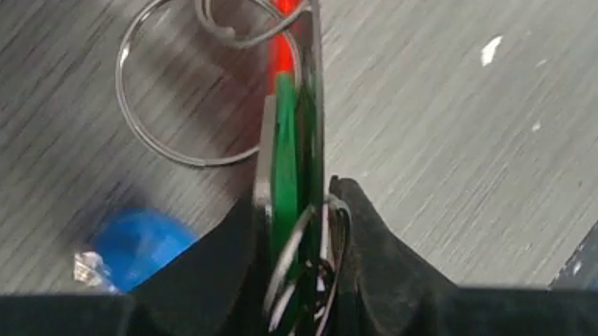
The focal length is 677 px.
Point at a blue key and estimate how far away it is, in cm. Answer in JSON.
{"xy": [135, 244], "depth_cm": 16.5}
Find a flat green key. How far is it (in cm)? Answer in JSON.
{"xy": [286, 150], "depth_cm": 13.5}
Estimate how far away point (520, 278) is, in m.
0.342
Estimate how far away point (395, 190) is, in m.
0.235
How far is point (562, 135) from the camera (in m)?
0.301
